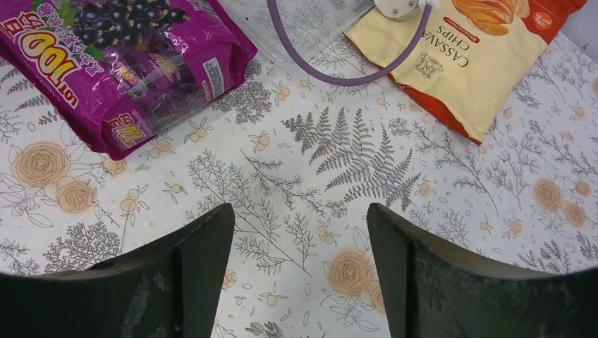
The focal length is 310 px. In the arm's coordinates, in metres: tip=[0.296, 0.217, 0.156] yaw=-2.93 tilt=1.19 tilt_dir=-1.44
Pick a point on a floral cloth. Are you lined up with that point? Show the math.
Floral cloth: pixel (338, 162)
Spot straight below the gripper: (272, 238)
Error right in the image: about 0.066 m
Error up in the image: about 0.077 m
Image right, in the arm's axes = (cos(yaw), sin(yaw)) = (cos(-2.93), sin(-2.93)) = (-0.978, -0.210)
Image up, in the arm's axes = (-sin(yaw), cos(yaw)) = (0.210, -0.978)
Move = error right * image right + error up * image up = 0.066 * (-0.978, -0.210) + 0.077 * (0.210, -0.978) = (-0.048, -0.089) m
Target = tip + move = (0.296, 0.217) + (-0.048, -0.089) = (0.248, 0.128) m
Length of the move = sqrt((-0.048)^2 + (-0.089)^2) = 0.101 m
Lined up (within 0.02 m)? 0.101 >= 0.02, so no
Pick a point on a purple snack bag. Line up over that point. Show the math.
Purple snack bag: pixel (120, 63)
Spot straight below the gripper: (272, 238)
Error right in the image: about -0.122 m
Error up in the image: about 0.114 m
Image right, in the arm's axes = (cos(yaw), sin(yaw)) = (cos(-2.93), sin(-2.93)) = (-0.978, -0.210)
Image up, in the arm's axes = (-sin(yaw), cos(yaw)) = (0.210, -0.978)
Move = error right * image right + error up * image up = -0.122 * (-0.978, -0.210) + 0.114 * (0.210, -0.978) = (0.143, -0.086) m
Target = tip + move = (0.296, 0.217) + (0.143, -0.086) = (0.439, 0.131) m
Length of the move = sqrt(0.143^2 + (-0.086)^2) = 0.167 m
Lined up before the move (within 0.02 m)? 0.167 >= 0.02, so no
